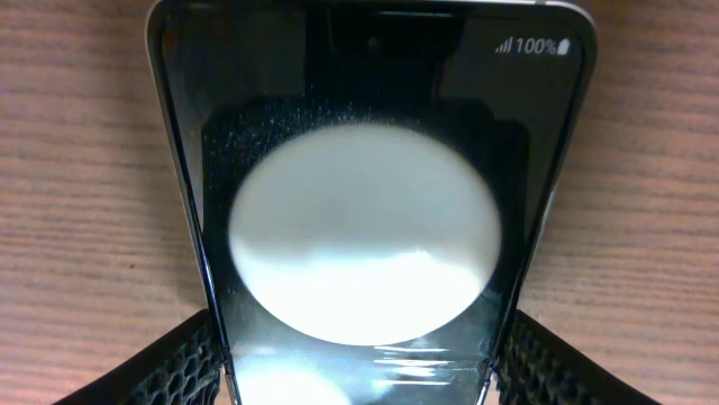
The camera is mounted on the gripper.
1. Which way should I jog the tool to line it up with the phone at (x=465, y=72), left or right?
right
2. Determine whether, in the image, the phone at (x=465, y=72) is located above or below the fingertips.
above
